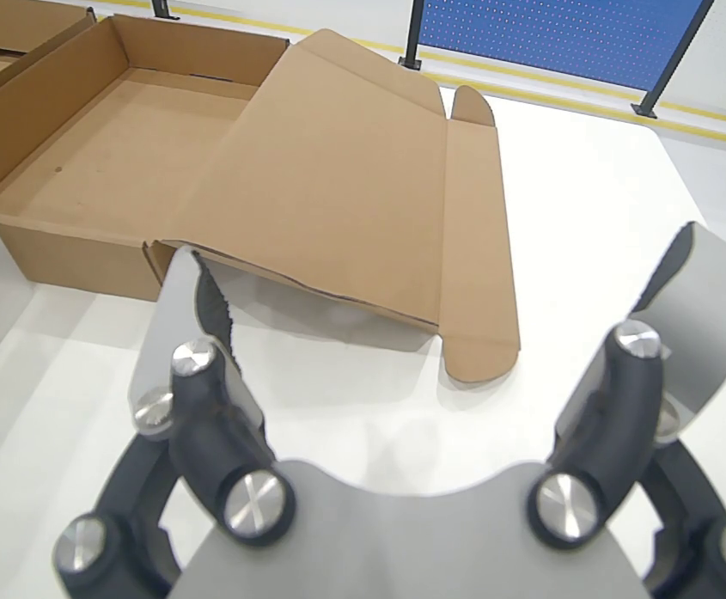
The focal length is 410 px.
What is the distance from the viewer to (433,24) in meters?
2.023

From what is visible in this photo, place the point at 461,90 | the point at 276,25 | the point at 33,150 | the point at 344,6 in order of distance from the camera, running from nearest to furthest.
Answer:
the point at 33,150 < the point at 461,90 < the point at 344,6 < the point at 276,25

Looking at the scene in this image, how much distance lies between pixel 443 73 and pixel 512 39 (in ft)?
1.394

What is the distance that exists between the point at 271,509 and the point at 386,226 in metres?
0.297

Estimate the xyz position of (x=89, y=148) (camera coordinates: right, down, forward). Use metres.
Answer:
(-0.269, -0.147, 0.411)

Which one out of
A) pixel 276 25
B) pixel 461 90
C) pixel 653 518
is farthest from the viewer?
pixel 276 25

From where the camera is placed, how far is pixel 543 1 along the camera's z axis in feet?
5.853

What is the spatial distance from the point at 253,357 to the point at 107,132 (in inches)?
12.04

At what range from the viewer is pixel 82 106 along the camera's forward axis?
0.446 m

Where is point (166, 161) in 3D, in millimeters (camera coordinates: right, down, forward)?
(-192, -135, 407)

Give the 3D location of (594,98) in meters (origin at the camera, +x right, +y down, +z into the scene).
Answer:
(1.353, -1.159, 2.089)

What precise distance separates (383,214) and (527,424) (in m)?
0.196

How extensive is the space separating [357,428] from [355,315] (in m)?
0.082

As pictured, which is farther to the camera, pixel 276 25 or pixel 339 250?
pixel 276 25

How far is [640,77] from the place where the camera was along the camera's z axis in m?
1.971

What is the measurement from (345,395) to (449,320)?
95mm

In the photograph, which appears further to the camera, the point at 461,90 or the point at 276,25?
the point at 276,25

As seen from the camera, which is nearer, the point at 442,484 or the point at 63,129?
the point at 442,484

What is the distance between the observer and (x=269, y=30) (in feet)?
7.308

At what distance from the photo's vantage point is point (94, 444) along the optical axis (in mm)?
271

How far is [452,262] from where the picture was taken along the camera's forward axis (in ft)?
1.158

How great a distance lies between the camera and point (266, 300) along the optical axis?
32.9cm

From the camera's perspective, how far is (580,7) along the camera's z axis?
5.766ft
